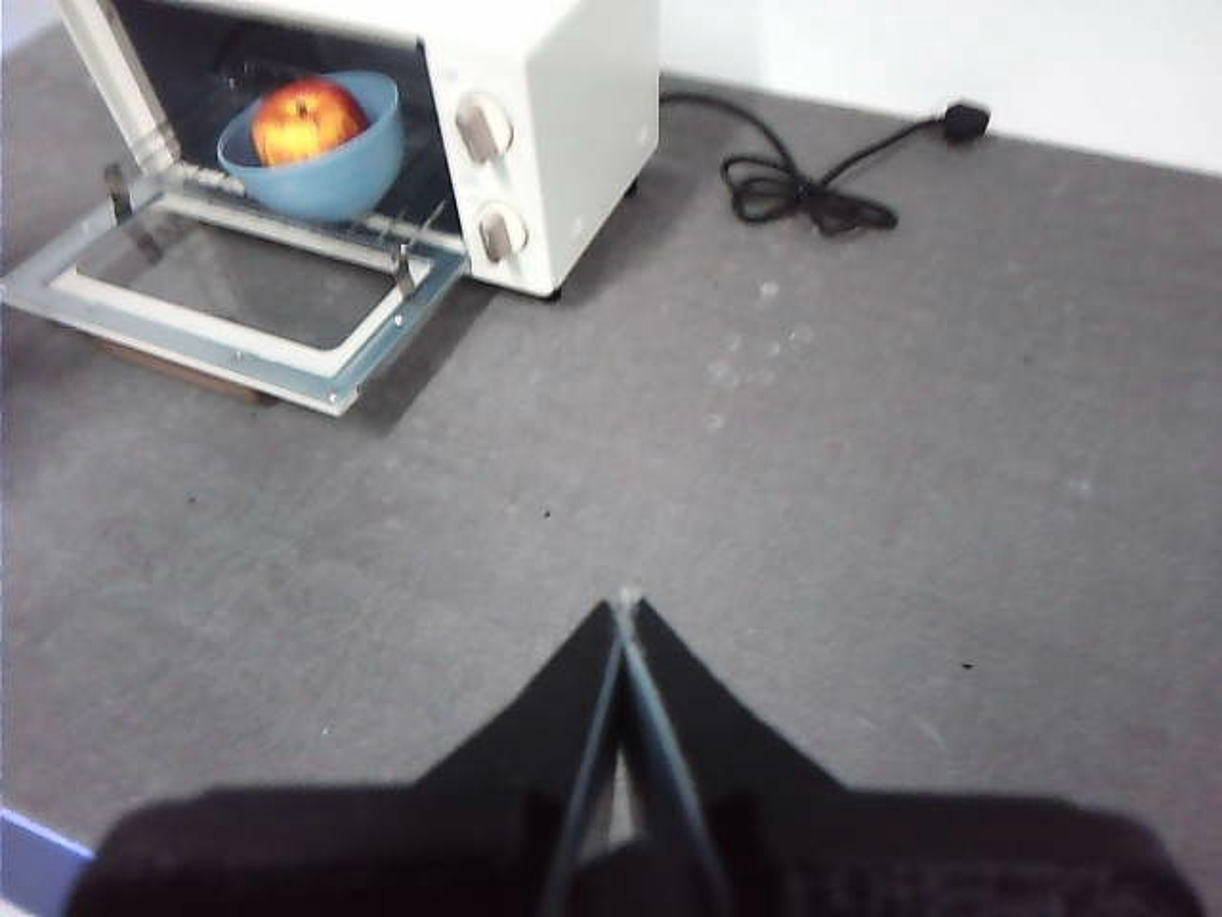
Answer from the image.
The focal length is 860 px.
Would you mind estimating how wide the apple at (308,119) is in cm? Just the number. 6.7
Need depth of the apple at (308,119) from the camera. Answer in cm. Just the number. 53.1
